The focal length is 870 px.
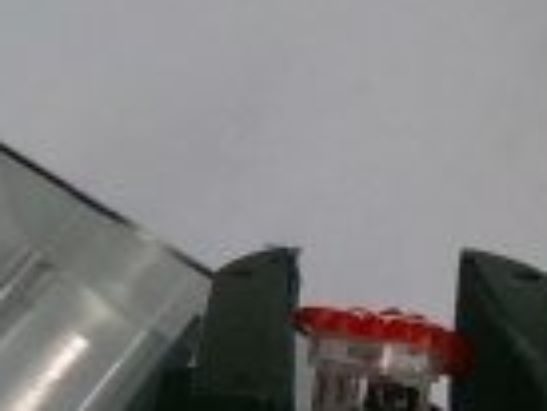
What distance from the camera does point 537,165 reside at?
0.879 ft

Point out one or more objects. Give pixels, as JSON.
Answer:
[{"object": "ring", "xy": [373, 381]}]

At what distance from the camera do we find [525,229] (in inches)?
10.03

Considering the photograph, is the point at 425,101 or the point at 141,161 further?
the point at 425,101

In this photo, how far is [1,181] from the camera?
209mm

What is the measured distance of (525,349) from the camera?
0.078 m

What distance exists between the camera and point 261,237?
246 millimetres

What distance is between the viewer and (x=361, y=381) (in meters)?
0.086

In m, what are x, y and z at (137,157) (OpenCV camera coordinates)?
(-0.040, -0.014, 0.258)

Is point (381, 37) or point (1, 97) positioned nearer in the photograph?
point (1, 97)

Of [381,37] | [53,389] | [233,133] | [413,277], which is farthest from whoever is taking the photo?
[381,37]

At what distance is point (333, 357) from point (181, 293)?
115 mm

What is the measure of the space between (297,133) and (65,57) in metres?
0.076

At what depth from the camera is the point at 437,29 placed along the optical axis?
296 mm

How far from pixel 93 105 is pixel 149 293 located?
0.268ft

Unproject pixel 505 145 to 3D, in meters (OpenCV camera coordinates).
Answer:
(0.073, -0.019, 0.272)

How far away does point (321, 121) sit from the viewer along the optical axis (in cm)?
27.1

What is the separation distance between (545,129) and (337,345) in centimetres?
21.1
